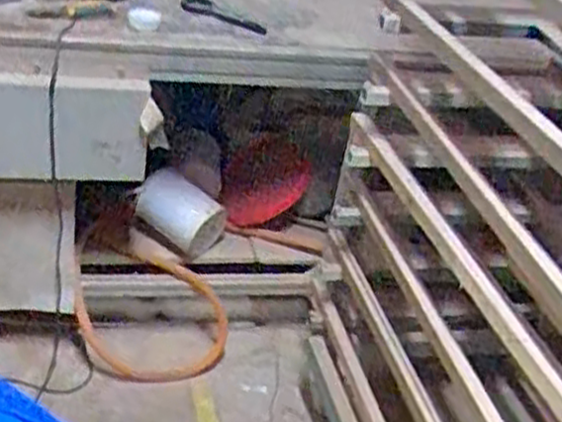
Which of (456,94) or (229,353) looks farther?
(229,353)

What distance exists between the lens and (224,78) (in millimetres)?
1689

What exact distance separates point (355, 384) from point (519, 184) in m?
0.565

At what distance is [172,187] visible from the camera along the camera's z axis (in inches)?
82.03

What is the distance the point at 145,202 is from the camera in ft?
7.031

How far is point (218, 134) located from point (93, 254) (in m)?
0.504

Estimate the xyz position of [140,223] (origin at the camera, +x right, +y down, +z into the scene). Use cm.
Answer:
(-39.5, 3.5, 219.4)

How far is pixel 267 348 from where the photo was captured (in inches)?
80.83

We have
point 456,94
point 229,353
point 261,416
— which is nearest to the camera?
point 456,94

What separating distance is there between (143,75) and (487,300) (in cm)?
83.6

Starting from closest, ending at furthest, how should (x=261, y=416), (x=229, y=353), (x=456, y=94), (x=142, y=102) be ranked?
(x=456, y=94), (x=142, y=102), (x=261, y=416), (x=229, y=353)

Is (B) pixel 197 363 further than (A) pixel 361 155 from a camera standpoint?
Yes

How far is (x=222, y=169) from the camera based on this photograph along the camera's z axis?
2237 mm

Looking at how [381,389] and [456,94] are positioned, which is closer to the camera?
[456,94]

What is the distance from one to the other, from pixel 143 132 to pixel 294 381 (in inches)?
27.72

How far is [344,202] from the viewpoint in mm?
1795

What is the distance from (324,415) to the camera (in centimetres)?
183.3

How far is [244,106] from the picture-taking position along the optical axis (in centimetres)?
193.8

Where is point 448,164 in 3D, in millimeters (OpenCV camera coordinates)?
(299, -82, 1433)

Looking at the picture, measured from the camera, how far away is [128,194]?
218.8 cm

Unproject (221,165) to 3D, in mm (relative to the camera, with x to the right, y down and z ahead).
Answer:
(-169, -127, 2220)

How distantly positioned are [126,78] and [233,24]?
0.344 metres

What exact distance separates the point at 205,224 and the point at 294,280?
0.278 metres
